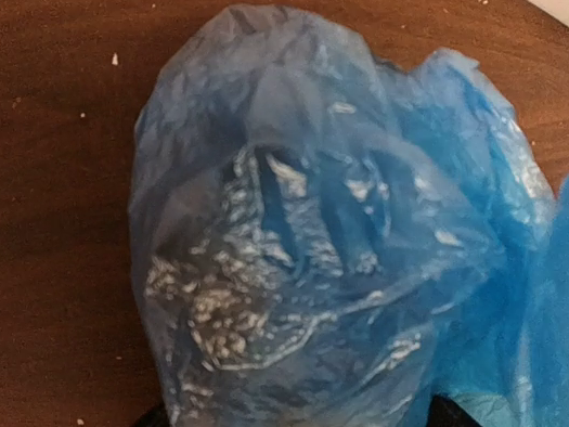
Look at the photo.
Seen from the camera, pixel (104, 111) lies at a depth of 107 millimetres.
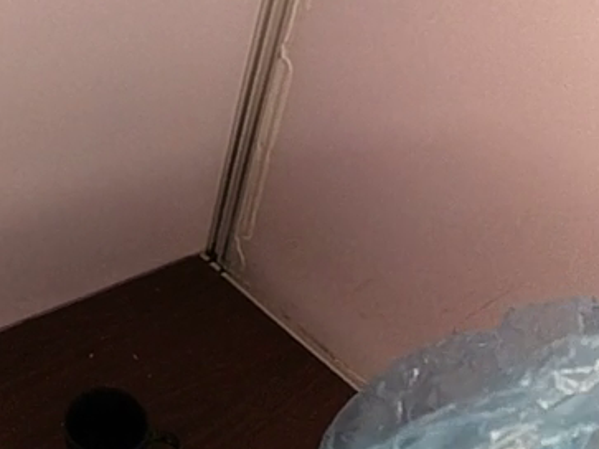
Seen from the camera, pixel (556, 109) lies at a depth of 545 millimetres.
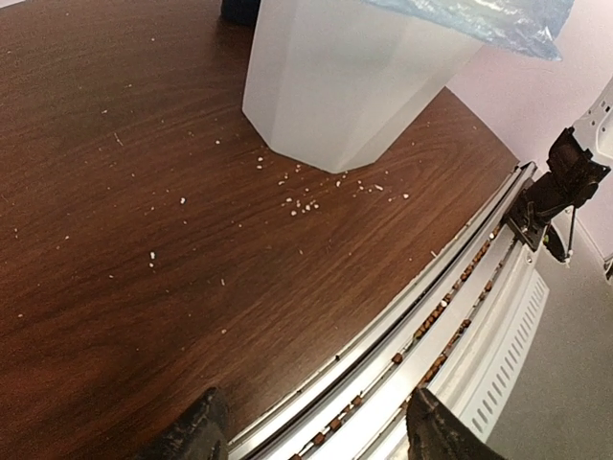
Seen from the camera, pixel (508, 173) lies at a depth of 480 millimetres.
